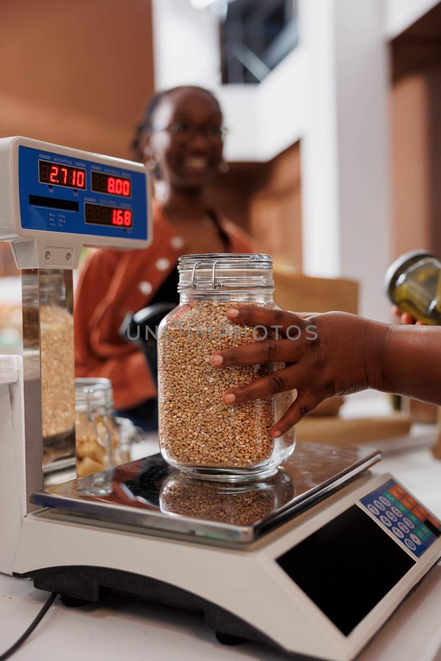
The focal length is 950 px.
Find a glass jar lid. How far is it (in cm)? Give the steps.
Position in the image: (225, 272)
Opposite edges: (179, 273), (272, 271)
Span in pixels = sqrt((272 - 179)**2 + (273 - 271)**2) = 93 px
True span ~ 9.5 cm
Distance = focal length * true span / span in pixels = 950 * 9.5 / 93 = 97.0 cm
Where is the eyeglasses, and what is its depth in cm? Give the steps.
Position in the image: (191, 129)
Opposite edges: (153, 127), (226, 133)
Span in pixels = sqrt((226 - 153)**2 + (133 - 127)**2) = 73 px
True span ~ 14.0 cm
Distance = focal length * true span / span in pixels = 950 * 14.0 / 73 = 182.2 cm
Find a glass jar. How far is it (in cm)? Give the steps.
Position in the image: (203, 385)
Opposite edges: (211, 256), (221, 480)
Span in pixels = sqrt((221 - 211)**2 + (480 - 256)**2) = 224 px
True span ~ 22.5 cm
Distance = focal length * true span / span in pixels = 950 * 22.5 / 224 = 95.4 cm
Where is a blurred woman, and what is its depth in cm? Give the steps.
Position in the image: (175, 234)
Opposite edges: (120, 414), (204, 91)
Span in pixels = sqrt((204 - 120)**2 + (414 - 91)**2) = 334 px
True span ~ 61.9 cm
Distance = focal length * true span / span in pixels = 950 * 61.9 / 334 = 176.1 cm
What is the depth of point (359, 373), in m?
0.964
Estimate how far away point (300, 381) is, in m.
0.939
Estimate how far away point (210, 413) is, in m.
0.938
